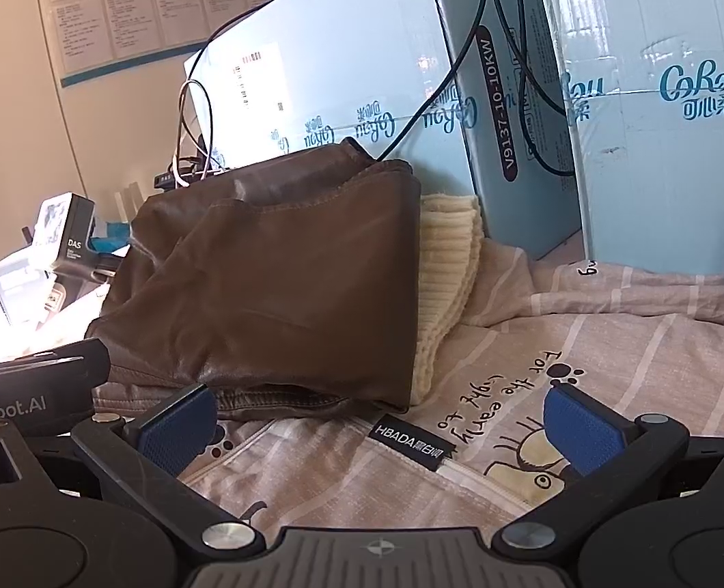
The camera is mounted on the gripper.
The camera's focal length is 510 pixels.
Query: which is nearer, the striped sheet at (634, 358) or the point at (535, 345)
Result: striped sheet at (634, 358)
Query: What depth does the camera see the point at (227, 474) at? Answer in mm. Roughly is fine.
Result: 238
Query: Looking at this photo, what's the depth of the cream knit at (449, 283)? Answer in mm. Roughly is fine.
Result: 313
Query: Is the point at (301, 393) nearer the camera than the point at (275, 563), or is it the reverse?
Result: point at (275, 563)
